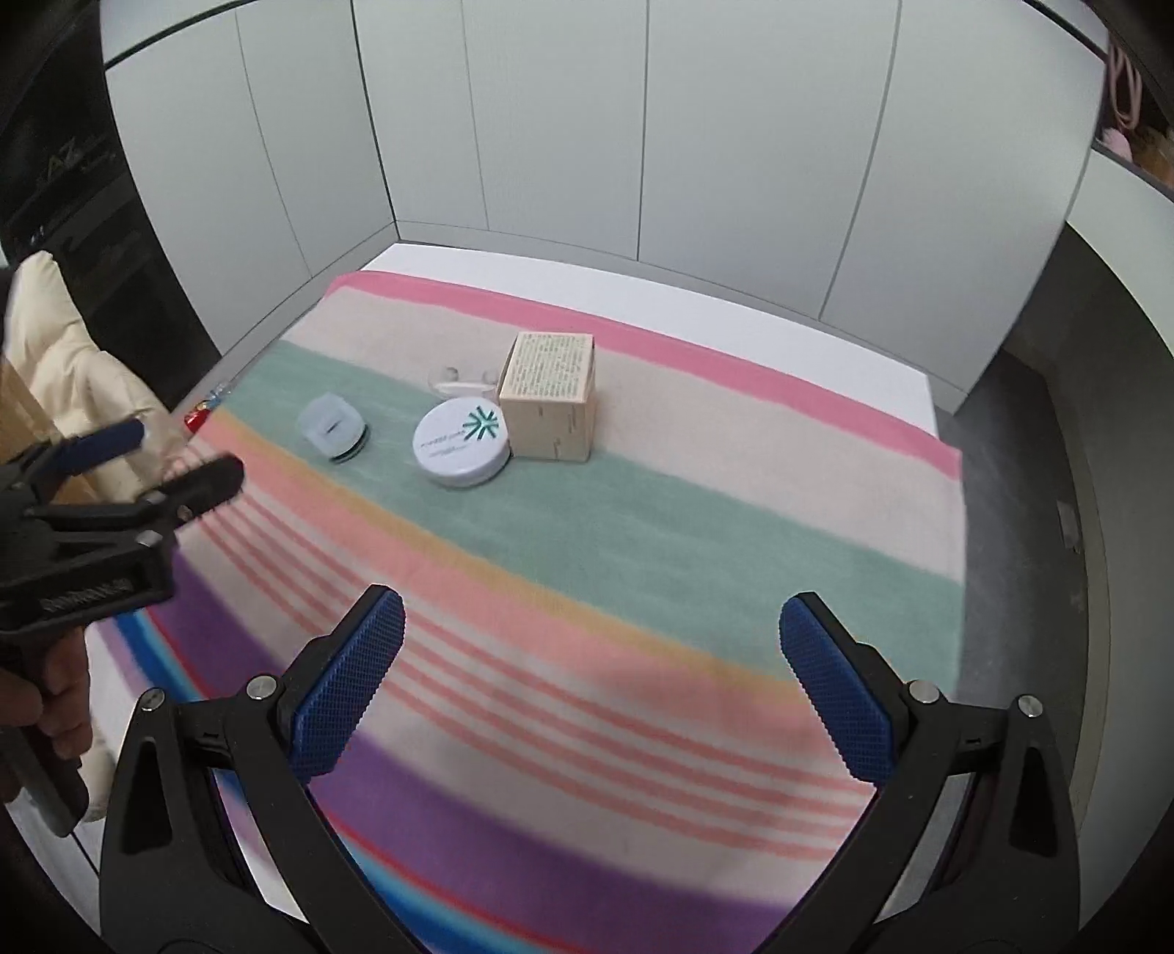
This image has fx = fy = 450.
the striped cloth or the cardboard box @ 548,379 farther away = cardboard box
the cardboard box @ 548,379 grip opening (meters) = 0.047
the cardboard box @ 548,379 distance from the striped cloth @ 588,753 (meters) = 0.174
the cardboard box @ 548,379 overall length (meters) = 0.068
